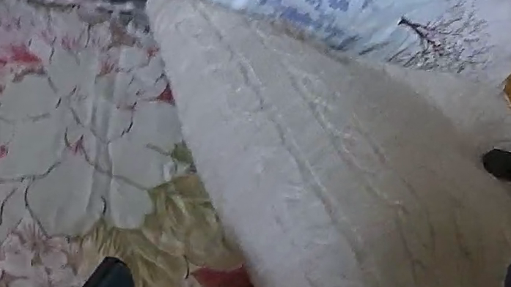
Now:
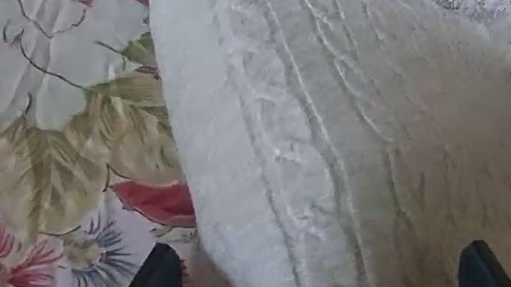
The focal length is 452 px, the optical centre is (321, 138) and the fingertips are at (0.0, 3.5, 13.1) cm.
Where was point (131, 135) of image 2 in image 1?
[196, 229]
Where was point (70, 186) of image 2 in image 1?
[156, 277]
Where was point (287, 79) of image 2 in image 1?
[303, 177]
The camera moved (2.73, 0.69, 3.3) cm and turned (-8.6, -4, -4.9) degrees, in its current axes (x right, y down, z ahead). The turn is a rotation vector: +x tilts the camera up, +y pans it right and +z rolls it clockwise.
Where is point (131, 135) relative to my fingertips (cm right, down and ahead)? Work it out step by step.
Same point in image 1: (196, 229)
Lens distortion: noticeable, but triangulation still works here
With the camera's turn undone = (196, 229) rotated by (8.6, 4, 4.9) degrees = (227, 150)
Shift in x = 227 - 131 = 96 px
Pixels from centre = 227 - 321 = -94 px
Depth = (focal length · move right - pixels from centre · move ahead) / shift = (452 · 2.73 - (-94) · 3.3) / 96 = (1233.96 - (-310.2)) / 96 = 1544.16 / 96 = 16.1 cm
Right of the camera ≈ -7.2 cm
Down from the camera ≈ -0.1 cm
From the fingertips = (right, down, depth) - fingertips = (-7.2, -0.1, 16.1) - (0.0, 3.5, 13.1) = (-7.2, -3.6, 3.0) cm
Is that point where the fingertips would close? no
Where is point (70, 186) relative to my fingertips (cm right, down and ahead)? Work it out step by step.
Same point in image 1: (156, 277)
Lens distortion: too large to triangulate
Estimated depth ≈ 12.5 cm
Right of the camera ≈ -7.9 cm
Down from the camera ≈ 1.5 cm
From the fingertips = (right, down, depth) - fingertips = (-7.9, 1.5, 12.5) - (0.0, 3.5, 13.1) = (-7.9, -2.0, -0.6) cm
Is that point where the fingertips would close? no
